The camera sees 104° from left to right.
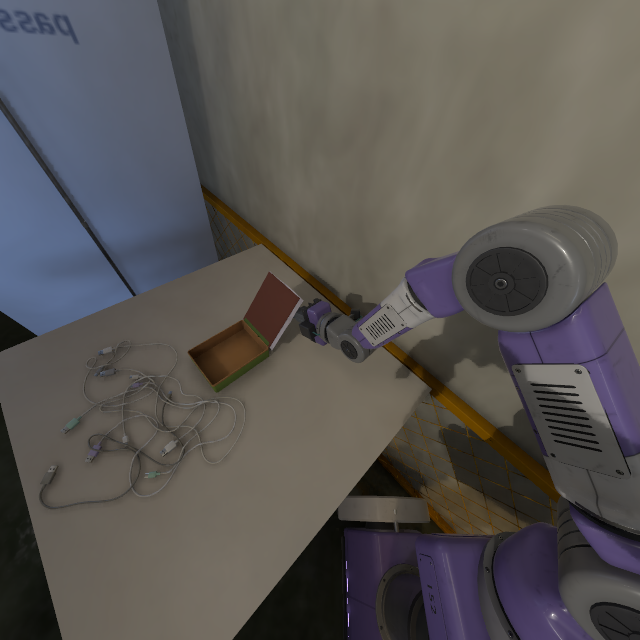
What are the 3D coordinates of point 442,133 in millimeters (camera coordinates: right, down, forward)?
(205, -313, 418)

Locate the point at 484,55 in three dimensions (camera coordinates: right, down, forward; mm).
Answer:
(224, -361, 340)

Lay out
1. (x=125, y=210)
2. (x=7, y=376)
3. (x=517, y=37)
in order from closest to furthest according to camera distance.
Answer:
1. (x=517, y=37)
2. (x=7, y=376)
3. (x=125, y=210)

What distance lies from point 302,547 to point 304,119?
3.016 ft

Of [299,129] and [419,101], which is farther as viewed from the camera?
[299,129]

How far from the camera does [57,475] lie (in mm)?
488

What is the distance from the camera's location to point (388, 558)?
2.524 ft

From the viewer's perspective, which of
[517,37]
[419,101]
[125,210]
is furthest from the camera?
[125,210]

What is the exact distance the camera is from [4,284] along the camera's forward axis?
0.860 metres

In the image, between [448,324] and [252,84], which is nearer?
[448,324]

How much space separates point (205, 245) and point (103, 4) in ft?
2.416

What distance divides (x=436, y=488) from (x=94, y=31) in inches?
70.40

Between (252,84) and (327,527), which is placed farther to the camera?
(327,527)

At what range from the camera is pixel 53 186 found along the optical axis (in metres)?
0.755

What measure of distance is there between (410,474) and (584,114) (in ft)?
4.202

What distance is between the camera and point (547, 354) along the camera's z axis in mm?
207

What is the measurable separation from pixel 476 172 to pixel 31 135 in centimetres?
108.0

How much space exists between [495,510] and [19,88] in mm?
1772

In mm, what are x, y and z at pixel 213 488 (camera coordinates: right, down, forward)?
(-215, 340, 503)

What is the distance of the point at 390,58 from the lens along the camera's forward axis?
419mm

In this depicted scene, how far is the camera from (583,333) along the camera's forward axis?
18.5cm

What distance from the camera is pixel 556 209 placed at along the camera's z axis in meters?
0.206

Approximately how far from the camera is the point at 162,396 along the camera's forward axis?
600 millimetres
